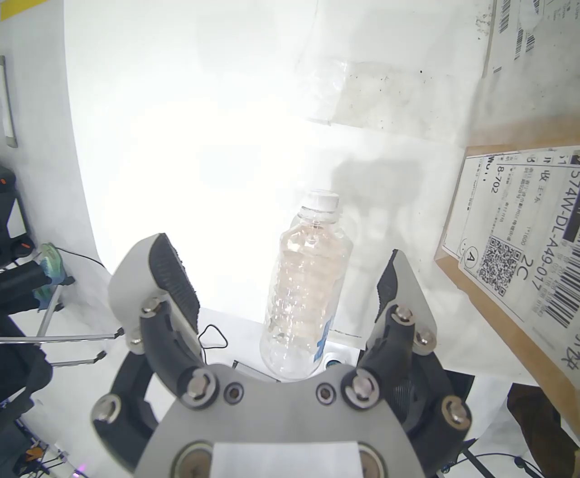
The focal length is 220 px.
How far from the camera would you say pixel [281, 53] is? A rough figure will do.
17 centimetres

Please determine how far apart pixel [241, 358] and pixel [281, 53] are. A rough figure will do.
131 centimetres

pixel [92, 183] further from lens than pixel [47, 206]
no

Need the farther of pixel [287, 15] and pixel [241, 358] from the camera.
pixel [241, 358]

If you measured from the camera, would pixel [292, 239] or pixel [127, 179] be closer?
pixel [292, 239]

how far is it pixel [287, 15] to pixel [47, 206]
A rough figure will do.
171 centimetres

